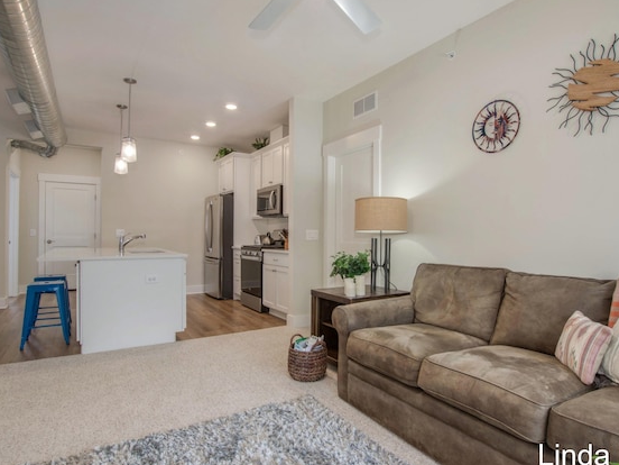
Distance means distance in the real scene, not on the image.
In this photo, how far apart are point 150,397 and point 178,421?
0.45 meters

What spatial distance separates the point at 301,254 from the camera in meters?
4.46

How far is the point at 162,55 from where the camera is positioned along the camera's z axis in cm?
346

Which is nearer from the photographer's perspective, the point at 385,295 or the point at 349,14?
the point at 349,14

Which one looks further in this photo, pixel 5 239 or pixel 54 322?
pixel 5 239

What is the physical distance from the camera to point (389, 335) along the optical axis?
7.40ft

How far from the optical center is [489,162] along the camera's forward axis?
271 centimetres

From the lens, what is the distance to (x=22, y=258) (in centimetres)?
662

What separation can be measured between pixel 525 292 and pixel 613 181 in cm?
77

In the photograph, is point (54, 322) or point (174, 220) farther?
point (174, 220)

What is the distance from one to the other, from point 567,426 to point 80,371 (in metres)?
3.22

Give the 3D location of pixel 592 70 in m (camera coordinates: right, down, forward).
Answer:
(1.62, -0.93, 2.16)

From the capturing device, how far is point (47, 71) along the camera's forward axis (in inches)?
129

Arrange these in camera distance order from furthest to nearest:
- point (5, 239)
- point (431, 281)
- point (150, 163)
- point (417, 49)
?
1. point (150, 163)
2. point (5, 239)
3. point (417, 49)
4. point (431, 281)

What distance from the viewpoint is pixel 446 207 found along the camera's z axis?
302 cm

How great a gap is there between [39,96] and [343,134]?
116 inches

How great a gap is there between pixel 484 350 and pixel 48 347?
3772 mm

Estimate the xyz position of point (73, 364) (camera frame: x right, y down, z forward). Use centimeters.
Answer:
(-193, 108, 317)

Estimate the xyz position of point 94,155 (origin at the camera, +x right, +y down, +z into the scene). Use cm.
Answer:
(-395, -141, 712)

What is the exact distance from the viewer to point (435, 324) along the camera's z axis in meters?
2.57

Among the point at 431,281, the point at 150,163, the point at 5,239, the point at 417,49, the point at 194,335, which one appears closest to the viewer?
the point at 431,281

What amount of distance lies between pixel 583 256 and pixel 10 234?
7.53 m

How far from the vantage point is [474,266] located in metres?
2.69
